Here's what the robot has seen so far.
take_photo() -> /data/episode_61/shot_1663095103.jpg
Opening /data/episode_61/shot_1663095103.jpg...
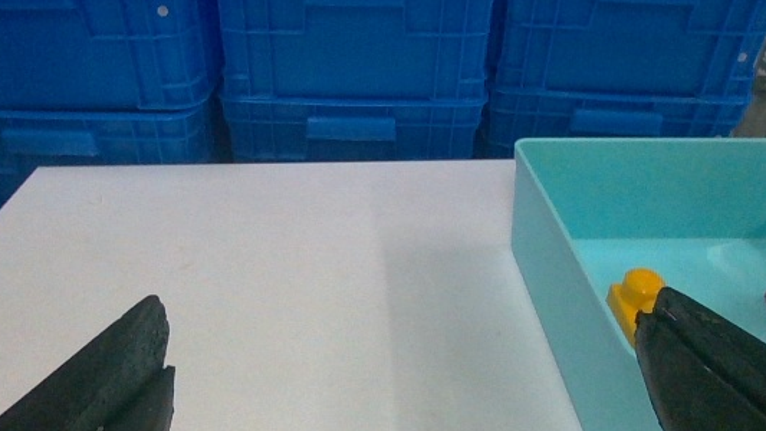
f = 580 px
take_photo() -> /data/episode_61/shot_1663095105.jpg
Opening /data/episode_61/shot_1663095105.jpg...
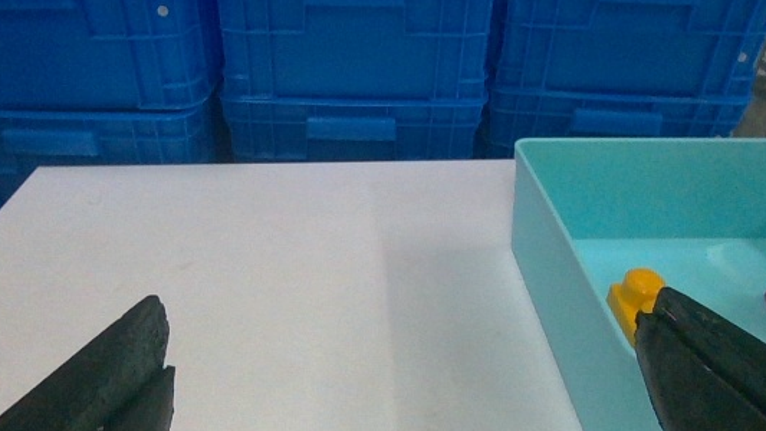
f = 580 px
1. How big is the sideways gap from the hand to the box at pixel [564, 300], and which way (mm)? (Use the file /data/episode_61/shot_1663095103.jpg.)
right by 123
